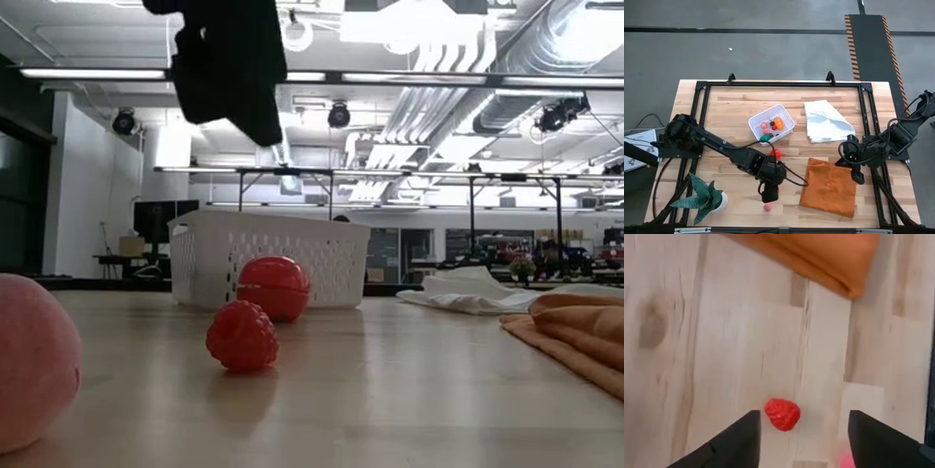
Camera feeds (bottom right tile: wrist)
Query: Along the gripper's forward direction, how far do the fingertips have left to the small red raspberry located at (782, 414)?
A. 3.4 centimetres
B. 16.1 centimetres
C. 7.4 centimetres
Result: C
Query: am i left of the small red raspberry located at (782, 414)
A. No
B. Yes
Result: A
